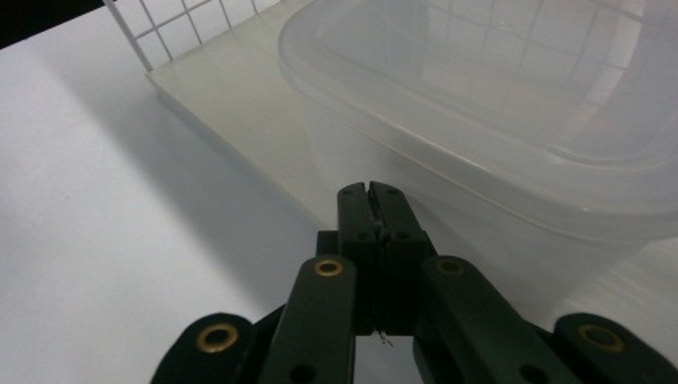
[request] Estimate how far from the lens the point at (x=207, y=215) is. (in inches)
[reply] ~6.9 inches
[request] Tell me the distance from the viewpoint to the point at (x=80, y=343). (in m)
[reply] ~0.144 metres
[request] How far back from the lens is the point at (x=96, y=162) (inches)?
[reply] ~8.1 inches
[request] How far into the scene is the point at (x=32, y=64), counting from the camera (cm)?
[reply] ~27.6 centimetres
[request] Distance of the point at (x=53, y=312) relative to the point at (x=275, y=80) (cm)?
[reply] ~16.3 centimetres
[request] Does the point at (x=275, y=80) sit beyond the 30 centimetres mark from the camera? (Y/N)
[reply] N
